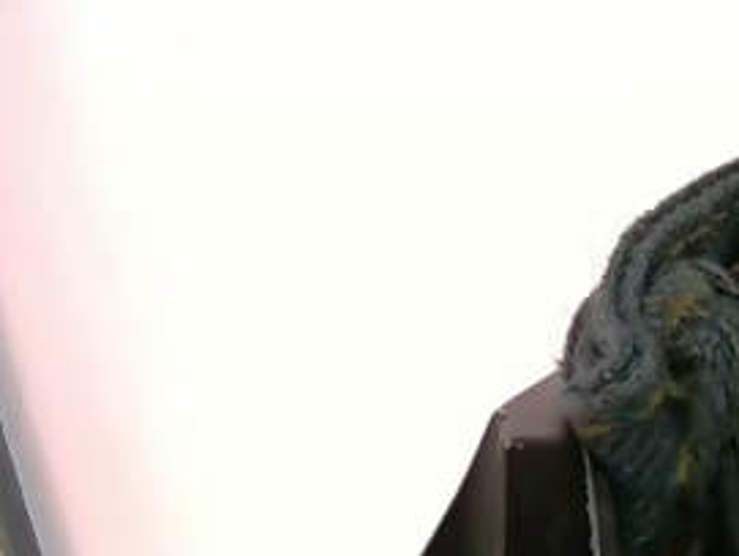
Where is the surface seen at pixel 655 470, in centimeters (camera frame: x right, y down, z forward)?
(1.9, 1.3, 6.9)

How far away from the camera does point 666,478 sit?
69mm

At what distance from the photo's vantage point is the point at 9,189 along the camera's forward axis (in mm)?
717

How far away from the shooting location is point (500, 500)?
0.07 meters

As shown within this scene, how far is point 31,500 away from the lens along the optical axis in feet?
2.27

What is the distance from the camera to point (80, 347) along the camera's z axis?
713 mm

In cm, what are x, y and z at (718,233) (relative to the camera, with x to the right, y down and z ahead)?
(2.8, -0.4, 8.4)

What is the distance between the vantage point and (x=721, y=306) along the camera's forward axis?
2.91 inches

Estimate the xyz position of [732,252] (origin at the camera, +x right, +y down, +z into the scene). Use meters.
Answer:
(0.029, -0.002, 0.085)

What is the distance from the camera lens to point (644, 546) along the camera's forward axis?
0.07 metres

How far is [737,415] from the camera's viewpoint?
7.0 centimetres

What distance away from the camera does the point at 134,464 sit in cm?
70.6
